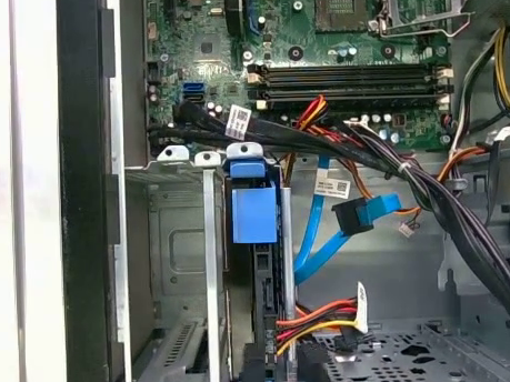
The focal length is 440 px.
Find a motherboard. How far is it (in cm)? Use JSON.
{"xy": [272, 17], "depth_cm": 35.4}
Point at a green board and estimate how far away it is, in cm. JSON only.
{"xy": [193, 48], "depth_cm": 35.3}
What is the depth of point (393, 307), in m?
0.369
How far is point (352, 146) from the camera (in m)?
0.301
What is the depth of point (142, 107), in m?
0.334
